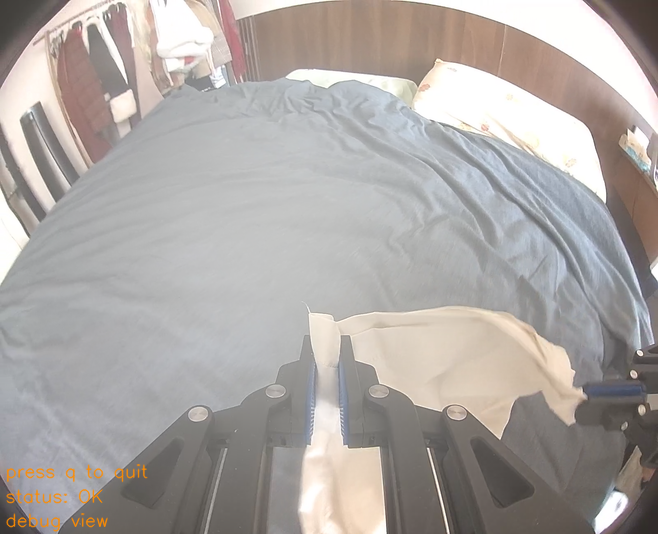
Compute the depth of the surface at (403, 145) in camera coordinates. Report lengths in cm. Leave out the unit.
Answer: 47.9
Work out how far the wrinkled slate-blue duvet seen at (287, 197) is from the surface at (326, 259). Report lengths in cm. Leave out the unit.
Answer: 15.0
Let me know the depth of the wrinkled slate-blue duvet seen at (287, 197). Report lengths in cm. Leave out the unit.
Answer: 40.7
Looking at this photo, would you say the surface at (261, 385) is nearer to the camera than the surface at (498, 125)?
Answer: Yep
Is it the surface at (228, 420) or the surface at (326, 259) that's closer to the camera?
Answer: surface at (228, 420)
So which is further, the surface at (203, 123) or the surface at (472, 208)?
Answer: surface at (203, 123)
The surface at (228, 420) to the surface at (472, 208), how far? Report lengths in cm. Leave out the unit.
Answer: 46.0
